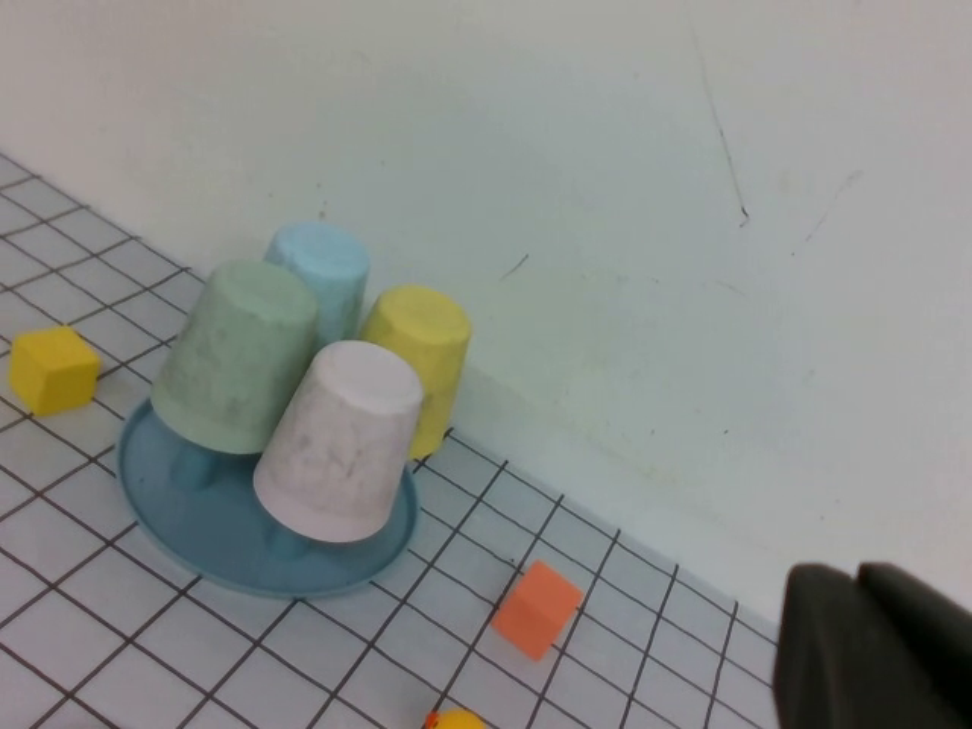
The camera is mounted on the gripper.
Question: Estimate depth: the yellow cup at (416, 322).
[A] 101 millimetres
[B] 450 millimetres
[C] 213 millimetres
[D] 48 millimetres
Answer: [B] 450 millimetres

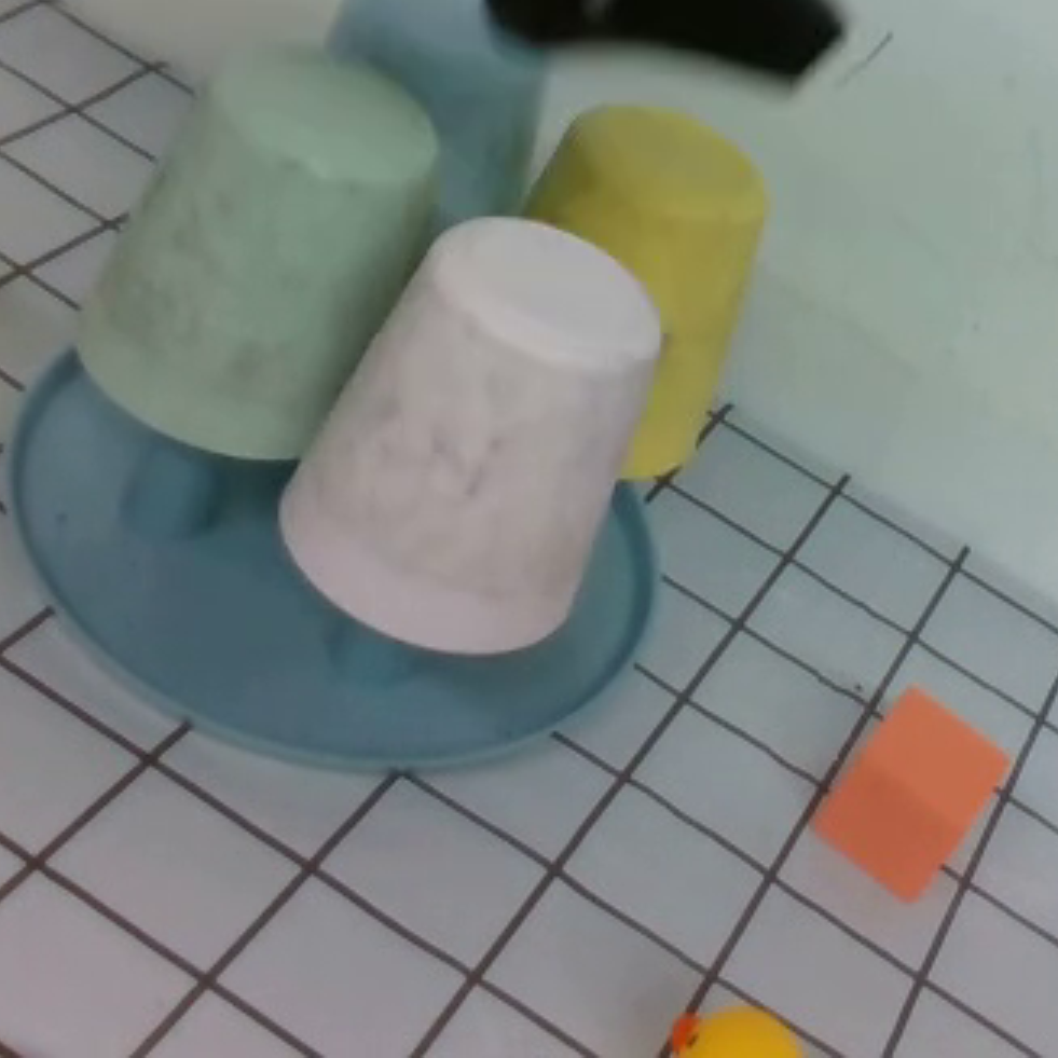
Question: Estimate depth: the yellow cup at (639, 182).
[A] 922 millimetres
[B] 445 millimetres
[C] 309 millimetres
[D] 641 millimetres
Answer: [B] 445 millimetres

